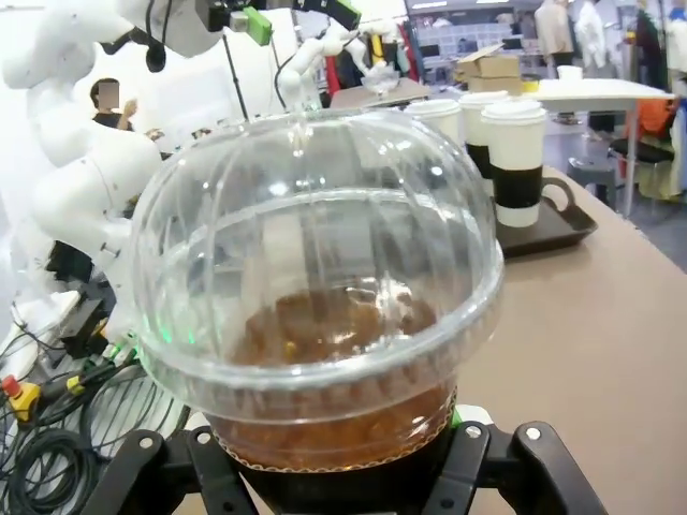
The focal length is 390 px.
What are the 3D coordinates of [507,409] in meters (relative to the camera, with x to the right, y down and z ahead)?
(0.135, 0.117, 0.288)

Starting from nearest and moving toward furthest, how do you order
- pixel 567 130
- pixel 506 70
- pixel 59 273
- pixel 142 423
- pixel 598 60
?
pixel 142 423, pixel 506 70, pixel 59 273, pixel 598 60, pixel 567 130

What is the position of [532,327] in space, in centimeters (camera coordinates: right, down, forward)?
(19.1, 6.1, 35.9)

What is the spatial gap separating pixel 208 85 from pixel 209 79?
3.6 cm

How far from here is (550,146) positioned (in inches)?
135.99

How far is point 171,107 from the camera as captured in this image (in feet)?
6.809

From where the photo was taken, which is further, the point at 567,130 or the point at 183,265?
the point at 567,130

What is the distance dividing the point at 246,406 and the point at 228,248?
31mm

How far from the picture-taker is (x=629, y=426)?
0.762 feet

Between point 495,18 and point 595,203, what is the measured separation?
539.0 centimetres

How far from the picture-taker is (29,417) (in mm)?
541

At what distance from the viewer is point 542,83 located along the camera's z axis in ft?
5.639

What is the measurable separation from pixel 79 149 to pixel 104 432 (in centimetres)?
47.8

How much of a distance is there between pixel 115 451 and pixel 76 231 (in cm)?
35.3

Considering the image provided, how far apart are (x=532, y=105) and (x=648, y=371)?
1.149 ft

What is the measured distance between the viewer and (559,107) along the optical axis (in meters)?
1.463

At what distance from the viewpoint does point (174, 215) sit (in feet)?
0.260

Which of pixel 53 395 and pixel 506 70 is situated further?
pixel 506 70

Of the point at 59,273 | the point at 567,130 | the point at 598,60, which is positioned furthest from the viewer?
the point at 567,130

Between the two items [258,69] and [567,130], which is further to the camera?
[567,130]

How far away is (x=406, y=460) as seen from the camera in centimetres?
8.1

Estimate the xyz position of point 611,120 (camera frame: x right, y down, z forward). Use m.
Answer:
(2.713, -1.495, 3.086)

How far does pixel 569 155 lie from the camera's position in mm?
3129
